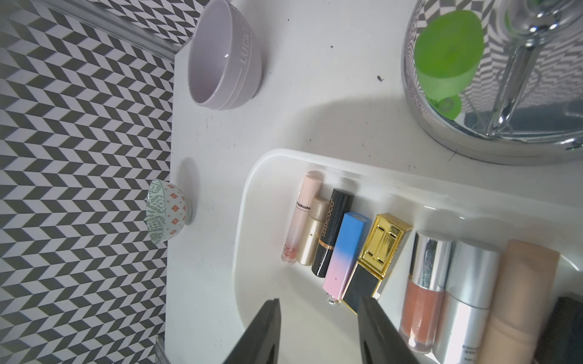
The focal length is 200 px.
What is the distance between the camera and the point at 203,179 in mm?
383

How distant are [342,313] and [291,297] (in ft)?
0.197

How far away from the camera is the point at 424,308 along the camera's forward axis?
5.42 inches

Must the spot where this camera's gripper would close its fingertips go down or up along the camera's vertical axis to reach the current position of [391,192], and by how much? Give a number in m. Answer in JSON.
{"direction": "up", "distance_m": 0.049}

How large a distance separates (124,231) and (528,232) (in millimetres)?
673

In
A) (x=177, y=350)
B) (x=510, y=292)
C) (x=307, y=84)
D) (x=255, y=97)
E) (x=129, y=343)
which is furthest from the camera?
(x=129, y=343)

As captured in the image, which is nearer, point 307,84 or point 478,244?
point 478,244

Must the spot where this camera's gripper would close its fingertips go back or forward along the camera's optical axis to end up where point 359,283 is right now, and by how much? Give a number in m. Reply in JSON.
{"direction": "forward", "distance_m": 0.069}

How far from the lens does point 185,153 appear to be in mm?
434

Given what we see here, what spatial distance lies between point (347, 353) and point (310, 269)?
0.246 feet

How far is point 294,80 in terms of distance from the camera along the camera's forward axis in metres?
0.241

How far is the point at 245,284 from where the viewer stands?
20.6 centimetres

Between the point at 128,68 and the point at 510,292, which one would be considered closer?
the point at 510,292

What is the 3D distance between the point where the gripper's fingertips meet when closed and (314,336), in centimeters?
12.9

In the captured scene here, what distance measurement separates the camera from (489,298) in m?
0.120

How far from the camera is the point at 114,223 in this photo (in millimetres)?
468

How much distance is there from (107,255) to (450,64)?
0.674 metres

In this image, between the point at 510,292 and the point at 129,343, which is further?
the point at 129,343

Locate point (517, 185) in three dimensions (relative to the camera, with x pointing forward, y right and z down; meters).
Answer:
(0.122, 0.127, -0.003)

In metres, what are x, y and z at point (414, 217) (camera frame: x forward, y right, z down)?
(0.158, 0.084, 0.020)

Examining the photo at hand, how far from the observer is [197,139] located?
401 millimetres

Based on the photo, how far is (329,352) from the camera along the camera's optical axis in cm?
18.4

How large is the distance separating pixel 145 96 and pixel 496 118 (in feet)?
2.148

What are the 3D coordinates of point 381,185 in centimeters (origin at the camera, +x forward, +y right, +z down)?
(17.1, 6.4, -0.4)

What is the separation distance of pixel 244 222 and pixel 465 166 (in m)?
0.181

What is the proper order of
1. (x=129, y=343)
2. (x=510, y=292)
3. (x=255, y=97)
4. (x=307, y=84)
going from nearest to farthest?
(x=510, y=292)
(x=307, y=84)
(x=255, y=97)
(x=129, y=343)

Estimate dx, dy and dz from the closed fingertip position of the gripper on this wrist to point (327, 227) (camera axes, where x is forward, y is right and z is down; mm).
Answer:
(90, 15, -19)
